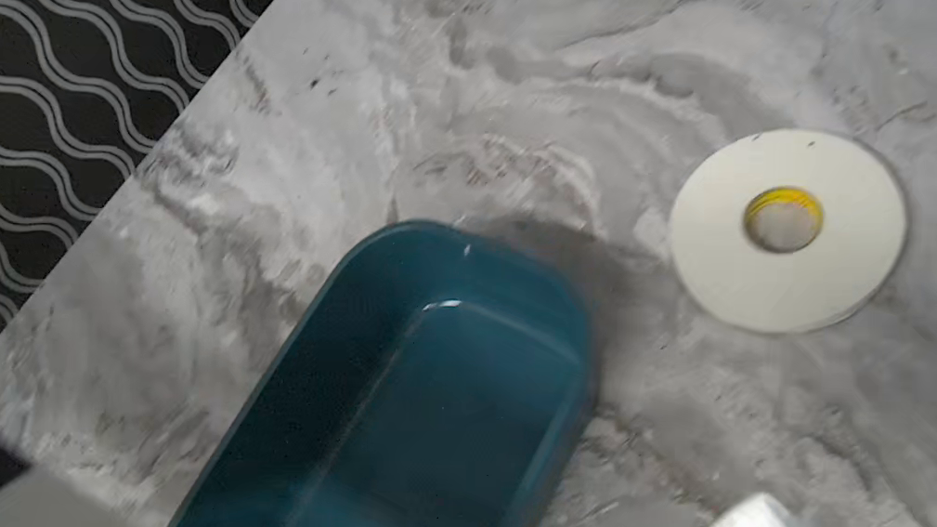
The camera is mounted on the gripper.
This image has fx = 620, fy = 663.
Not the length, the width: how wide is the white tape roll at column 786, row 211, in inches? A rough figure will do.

5 in

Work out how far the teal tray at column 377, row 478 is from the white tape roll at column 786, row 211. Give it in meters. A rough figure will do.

0.28 m

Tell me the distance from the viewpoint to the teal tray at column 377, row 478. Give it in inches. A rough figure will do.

14 in

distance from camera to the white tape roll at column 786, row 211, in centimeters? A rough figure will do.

35 cm

